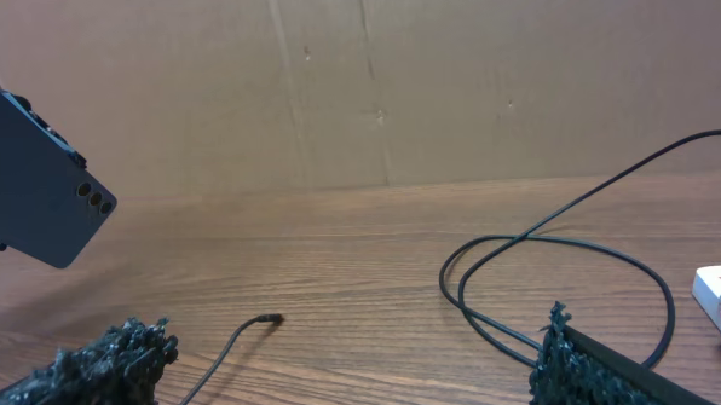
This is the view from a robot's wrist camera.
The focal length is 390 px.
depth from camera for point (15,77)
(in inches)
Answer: 31.3in.
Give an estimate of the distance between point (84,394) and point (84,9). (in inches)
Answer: 33.5in.
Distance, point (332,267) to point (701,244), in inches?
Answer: 14.9in.
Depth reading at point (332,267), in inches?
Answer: 18.5in.
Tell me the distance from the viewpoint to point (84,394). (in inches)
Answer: 2.7in.
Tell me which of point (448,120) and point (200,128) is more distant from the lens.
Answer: Point (200,128).
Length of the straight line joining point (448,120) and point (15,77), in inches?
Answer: 34.8in.
